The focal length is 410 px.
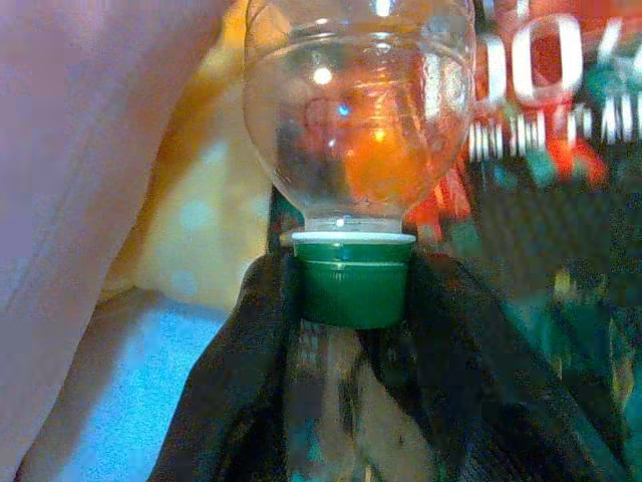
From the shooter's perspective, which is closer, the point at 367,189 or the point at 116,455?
the point at 367,189

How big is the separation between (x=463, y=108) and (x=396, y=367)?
0.067 meters

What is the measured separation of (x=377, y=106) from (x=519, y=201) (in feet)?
0.149

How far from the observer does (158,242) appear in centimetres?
13.9

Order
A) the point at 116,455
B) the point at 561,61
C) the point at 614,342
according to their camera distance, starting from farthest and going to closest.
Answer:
the point at 116,455 → the point at 561,61 → the point at 614,342

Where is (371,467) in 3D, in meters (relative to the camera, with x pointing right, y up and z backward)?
(0.013, -0.059, -0.104)

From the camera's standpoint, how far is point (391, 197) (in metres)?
0.096

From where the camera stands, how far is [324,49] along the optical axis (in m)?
0.089

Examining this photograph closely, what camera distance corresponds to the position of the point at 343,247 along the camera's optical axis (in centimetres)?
8.9

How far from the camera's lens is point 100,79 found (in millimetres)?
87

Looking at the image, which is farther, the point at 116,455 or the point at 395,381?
the point at 116,455

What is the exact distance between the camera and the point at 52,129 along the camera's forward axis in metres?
0.085

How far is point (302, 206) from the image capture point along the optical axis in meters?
0.103

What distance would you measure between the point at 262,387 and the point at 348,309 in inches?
1.37

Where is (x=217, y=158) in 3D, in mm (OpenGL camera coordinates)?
(-35, 27, -137)

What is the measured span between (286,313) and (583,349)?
68mm

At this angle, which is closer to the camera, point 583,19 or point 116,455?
point 583,19

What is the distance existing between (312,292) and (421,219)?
37mm

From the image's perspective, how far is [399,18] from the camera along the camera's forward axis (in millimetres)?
87

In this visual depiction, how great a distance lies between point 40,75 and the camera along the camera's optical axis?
0.263 feet

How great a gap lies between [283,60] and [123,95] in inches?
1.46

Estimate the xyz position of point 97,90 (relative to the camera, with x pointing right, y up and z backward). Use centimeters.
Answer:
(-4.8, 3.2, -8.8)

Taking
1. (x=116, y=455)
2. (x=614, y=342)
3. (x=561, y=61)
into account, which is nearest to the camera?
(x=614, y=342)
